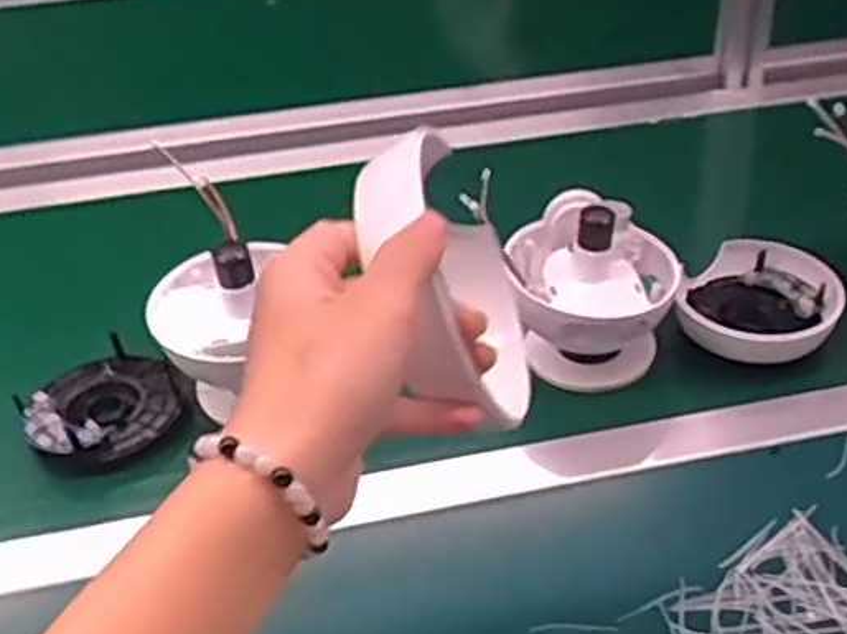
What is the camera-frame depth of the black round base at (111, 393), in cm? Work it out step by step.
Edges: (33, 450), (168, 363)
Physical size across the line of sight: about 10.7 cm
Apparent size = sqrt((168 - 33)^2 + (450 - 363)^2) = 161 px
Focal length: about 980 px
Depth = focal length * physical size / apparent size = 980 * 10.7 / 161 = 65.1 cm
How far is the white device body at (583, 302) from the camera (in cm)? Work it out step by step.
Edges: (586, 188), (586, 393)
Physical size across the line of sight: about 14.0 cm
Apparent size = 393 - 188 = 205 px
Depth = focal length * physical size / apparent size = 980 * 14.0 / 205 = 66.9 cm
